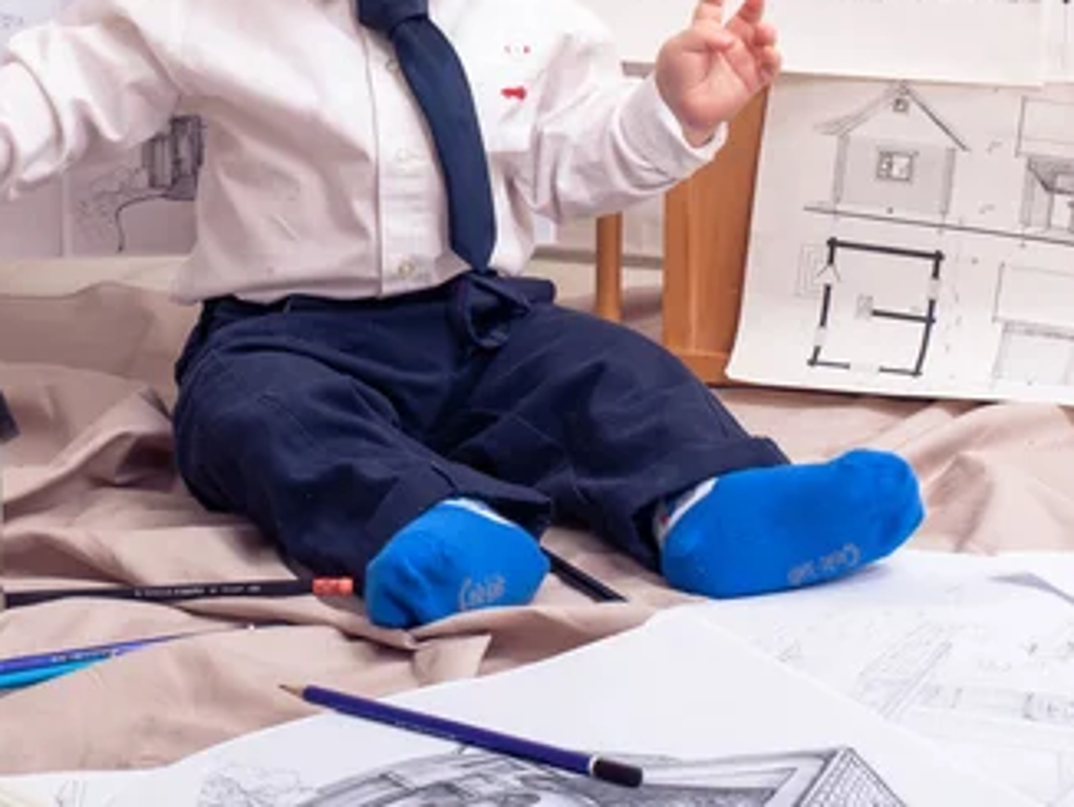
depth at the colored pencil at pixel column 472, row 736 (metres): 1.46
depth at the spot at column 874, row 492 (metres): 1.64
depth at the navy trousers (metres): 1.87
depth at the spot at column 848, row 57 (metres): 2.05
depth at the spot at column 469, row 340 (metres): 1.87
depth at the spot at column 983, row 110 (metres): 2.04
